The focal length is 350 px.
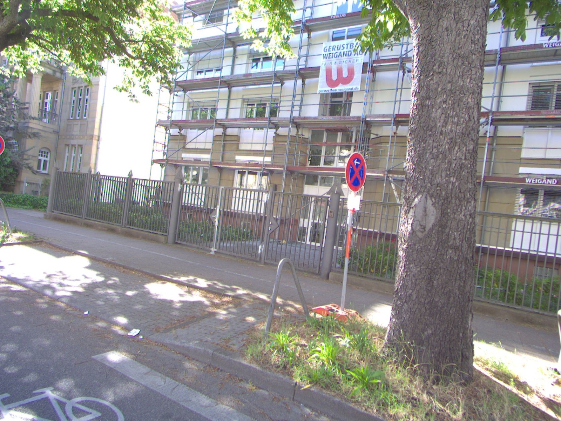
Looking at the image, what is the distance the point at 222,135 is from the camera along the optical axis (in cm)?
1804

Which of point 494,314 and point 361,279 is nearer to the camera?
point 494,314

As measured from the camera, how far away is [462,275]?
123 inches

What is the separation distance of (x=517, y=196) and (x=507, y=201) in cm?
41

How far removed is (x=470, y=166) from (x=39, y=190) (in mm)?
26648

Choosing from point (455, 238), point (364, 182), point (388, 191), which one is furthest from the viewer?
point (388, 191)

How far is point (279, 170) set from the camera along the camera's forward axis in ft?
50.1

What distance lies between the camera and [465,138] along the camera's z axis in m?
3.14

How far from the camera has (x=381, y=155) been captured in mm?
13856

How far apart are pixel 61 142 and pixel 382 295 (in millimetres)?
26821

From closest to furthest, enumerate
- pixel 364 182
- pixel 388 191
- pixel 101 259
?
pixel 364 182 → pixel 101 259 → pixel 388 191

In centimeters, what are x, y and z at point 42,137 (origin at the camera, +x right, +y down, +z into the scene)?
(-1707, -506, 2528)

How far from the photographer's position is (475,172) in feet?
10.4

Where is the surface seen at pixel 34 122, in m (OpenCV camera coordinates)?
(-17.31, -5.91, 24.79)

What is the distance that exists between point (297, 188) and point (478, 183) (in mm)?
13091

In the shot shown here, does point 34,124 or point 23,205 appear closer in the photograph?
point 23,205

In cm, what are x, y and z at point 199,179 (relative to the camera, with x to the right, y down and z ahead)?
(-435, -161, 1876)

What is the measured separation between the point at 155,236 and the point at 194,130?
9929mm

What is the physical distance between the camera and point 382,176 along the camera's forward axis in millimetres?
12736

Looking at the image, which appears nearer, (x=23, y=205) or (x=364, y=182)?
(x=364, y=182)

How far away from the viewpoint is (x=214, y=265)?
8.64 metres

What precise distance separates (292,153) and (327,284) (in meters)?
9.14

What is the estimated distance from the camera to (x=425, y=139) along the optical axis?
3.31m
